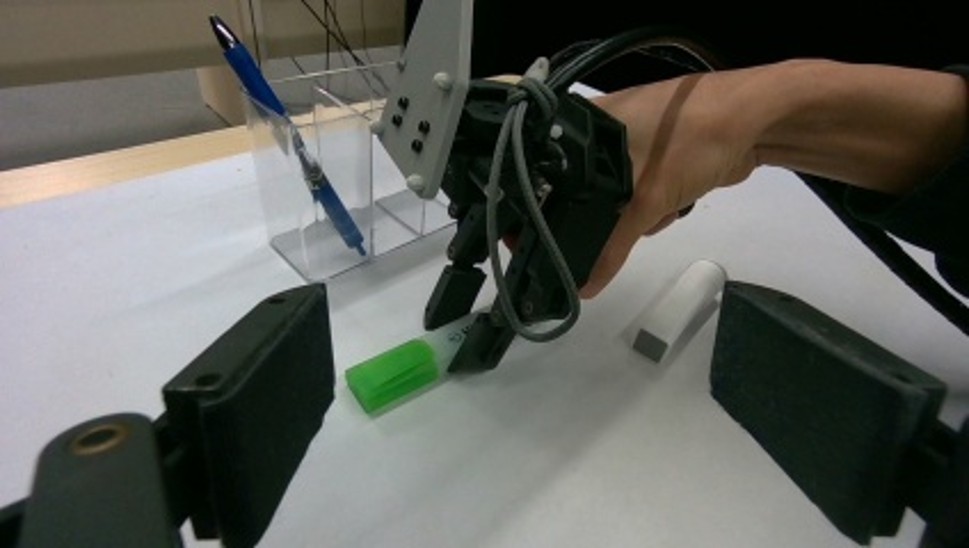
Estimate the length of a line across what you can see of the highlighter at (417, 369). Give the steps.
Physical size ≈ 2.6 cm
Opposite edges: (404, 343), (427, 390)
Size in the image = sqrt((427 - 404)^2 + (390 - 343)^2) = 52 px
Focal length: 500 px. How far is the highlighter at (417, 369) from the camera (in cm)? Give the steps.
Depth = focal length * physical size / size in the image = 500 * 2.6 / 52 = 25.0 cm
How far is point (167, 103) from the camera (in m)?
1.977
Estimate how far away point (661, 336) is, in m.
0.270
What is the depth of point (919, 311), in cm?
35.2
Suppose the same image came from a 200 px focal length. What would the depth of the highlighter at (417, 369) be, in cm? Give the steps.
Depth = focal length * physical size / size in the image = 200 * 2.6 / 52 = 10.0 cm
